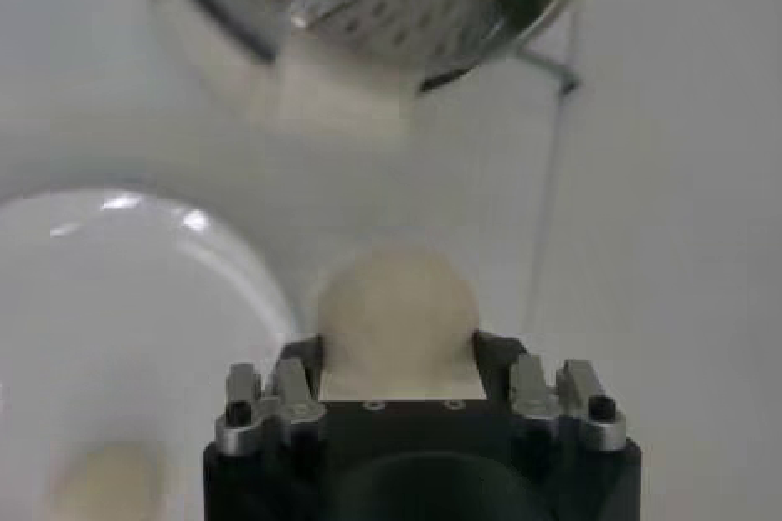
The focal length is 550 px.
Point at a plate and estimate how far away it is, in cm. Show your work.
Pixel: (57, 335)
Endpoints: (68, 193), (68, 464)
Span in the image = 464 − 193 = 271 px
True span ≈ 20.8 cm
Depth = focal length × true span / span in the image = 550 × 20.8 / 271 = 42.2 cm
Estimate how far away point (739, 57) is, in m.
0.713
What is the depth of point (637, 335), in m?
0.647
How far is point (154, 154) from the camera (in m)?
0.451
